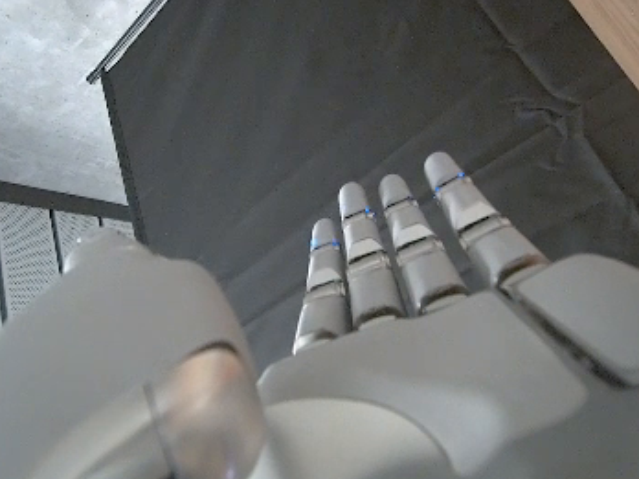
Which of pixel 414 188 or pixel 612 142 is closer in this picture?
pixel 612 142

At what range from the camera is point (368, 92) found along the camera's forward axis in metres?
0.653

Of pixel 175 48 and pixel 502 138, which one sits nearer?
pixel 502 138

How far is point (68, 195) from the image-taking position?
1530mm

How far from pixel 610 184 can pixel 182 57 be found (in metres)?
0.841

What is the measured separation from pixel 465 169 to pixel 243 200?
1.304 ft

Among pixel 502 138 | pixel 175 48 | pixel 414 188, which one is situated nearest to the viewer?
pixel 502 138

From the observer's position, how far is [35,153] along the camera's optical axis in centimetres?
133.5

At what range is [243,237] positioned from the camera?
748mm

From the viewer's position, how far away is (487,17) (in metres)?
0.569

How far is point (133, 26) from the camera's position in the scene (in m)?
1.022

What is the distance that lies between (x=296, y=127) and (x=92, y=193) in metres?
1.177

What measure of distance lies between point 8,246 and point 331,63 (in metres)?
1.241

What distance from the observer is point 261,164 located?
747 mm

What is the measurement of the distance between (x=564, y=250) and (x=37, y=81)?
134.1 cm

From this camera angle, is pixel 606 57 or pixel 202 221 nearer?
pixel 606 57

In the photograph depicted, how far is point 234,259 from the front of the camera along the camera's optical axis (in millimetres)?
752

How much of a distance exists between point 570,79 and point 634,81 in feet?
0.246

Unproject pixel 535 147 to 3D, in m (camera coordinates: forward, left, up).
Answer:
(0.523, -0.279, 0.110)

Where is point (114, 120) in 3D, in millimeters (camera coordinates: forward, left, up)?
(1009, 512, 276)

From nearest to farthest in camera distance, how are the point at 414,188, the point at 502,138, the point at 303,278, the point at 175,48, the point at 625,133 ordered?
1. the point at 625,133
2. the point at 502,138
3. the point at 414,188
4. the point at 303,278
5. the point at 175,48

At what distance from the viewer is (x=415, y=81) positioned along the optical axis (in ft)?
2.012

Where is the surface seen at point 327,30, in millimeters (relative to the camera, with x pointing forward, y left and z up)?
(709, -15, 343)
